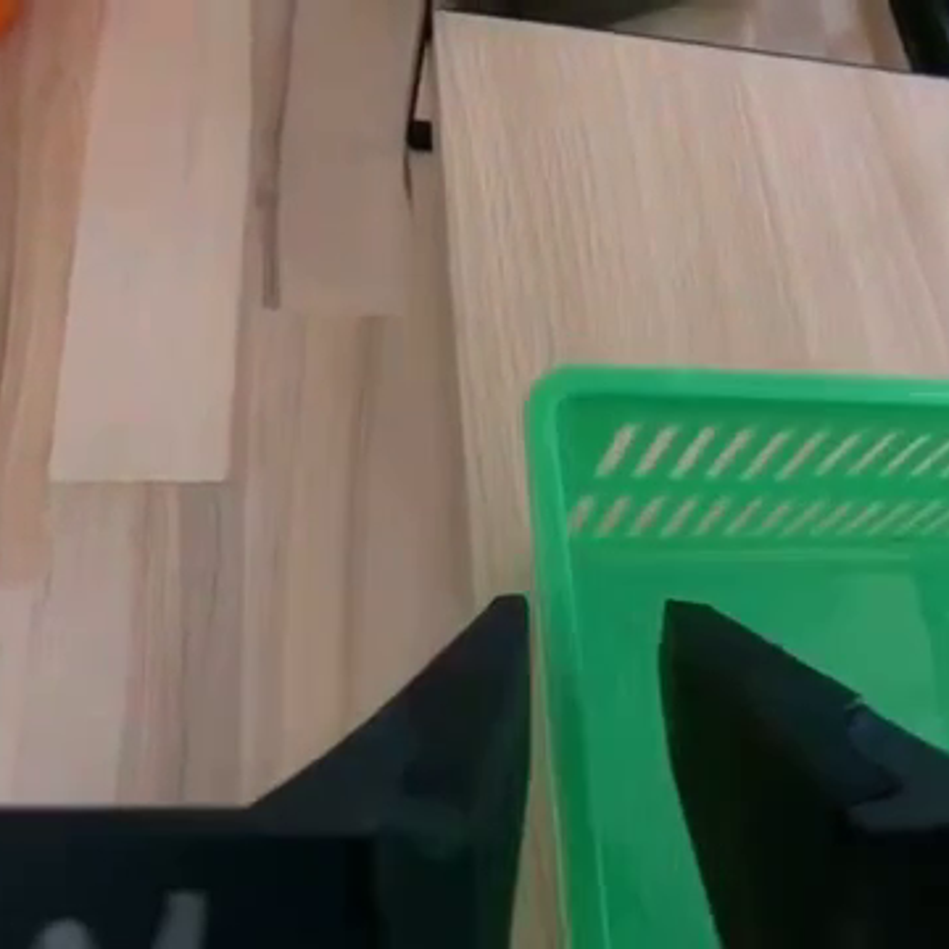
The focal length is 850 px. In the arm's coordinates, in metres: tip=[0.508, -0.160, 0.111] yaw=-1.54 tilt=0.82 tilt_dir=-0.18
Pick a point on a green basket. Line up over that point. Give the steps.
Green basket: pixel (926, 620)
Going straight down, the gripper lands at: (593, 638)
Offset right in the image ≈ 0.101 m
Offset up in the image ≈ 0.025 m
Image right, in the arm's axes = (cos(yaw), sin(yaw)) = (cos(-1.54), sin(-1.54)) = (0.031, -1.000)
Image up, in the arm's axes = (-sin(yaw), cos(yaw)) = (1.000, 0.031)
Move = offset right × image right + offset up × image up = 0.101 × (0.031, -1.000) + 0.025 × (1.000, 0.031) = (0.028, -0.100) m
Goal = tip + move = (0.508, -0.160) + (0.028, -0.100) = (0.536, -0.260) m
Distance to move = √(0.028² + (-0.100)²) = 0.104 m
Lined up already (within 0.02 m)? 0.104 ≥ 0.02, so no
